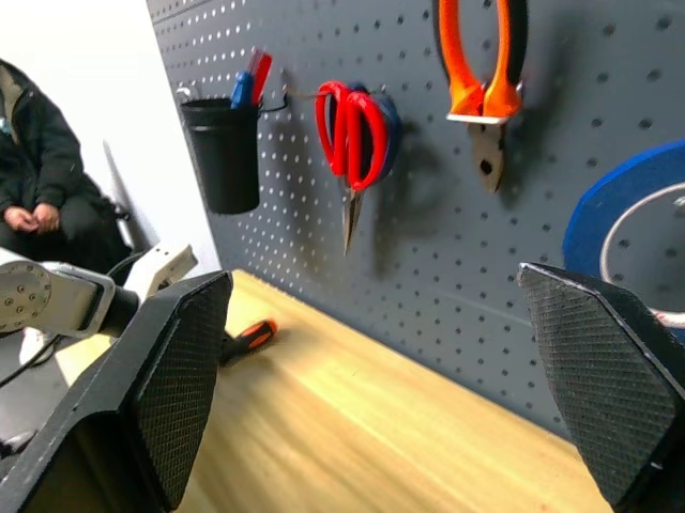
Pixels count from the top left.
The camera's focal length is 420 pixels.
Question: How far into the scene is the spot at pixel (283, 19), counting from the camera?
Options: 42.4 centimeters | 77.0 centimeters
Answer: 42.4 centimeters

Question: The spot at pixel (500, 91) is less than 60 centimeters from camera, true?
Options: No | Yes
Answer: Yes

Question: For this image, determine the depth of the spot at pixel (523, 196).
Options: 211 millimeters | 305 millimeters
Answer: 305 millimeters

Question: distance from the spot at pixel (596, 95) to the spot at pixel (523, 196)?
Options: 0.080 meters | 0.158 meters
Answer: 0.080 meters

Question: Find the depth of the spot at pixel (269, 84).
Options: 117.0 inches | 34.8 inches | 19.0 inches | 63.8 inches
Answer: 19.0 inches

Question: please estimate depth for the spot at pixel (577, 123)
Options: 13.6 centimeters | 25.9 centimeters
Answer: 25.9 centimeters

